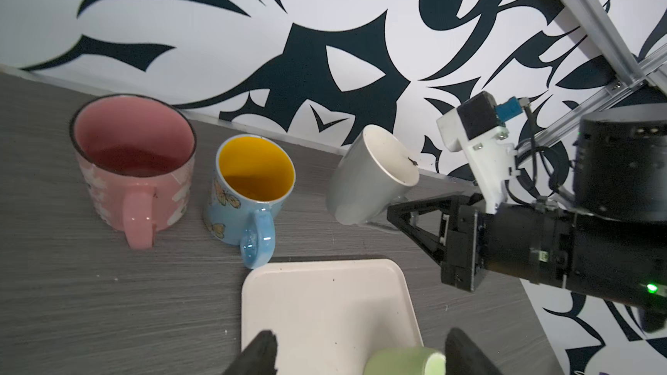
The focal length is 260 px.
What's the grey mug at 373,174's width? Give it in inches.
Best guess: 2.6 in.
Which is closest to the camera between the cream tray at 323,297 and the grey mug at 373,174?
The grey mug is in front.
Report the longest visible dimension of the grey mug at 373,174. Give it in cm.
Around 11.3 cm, longest side.
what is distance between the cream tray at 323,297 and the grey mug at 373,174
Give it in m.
Just about 0.205 m.
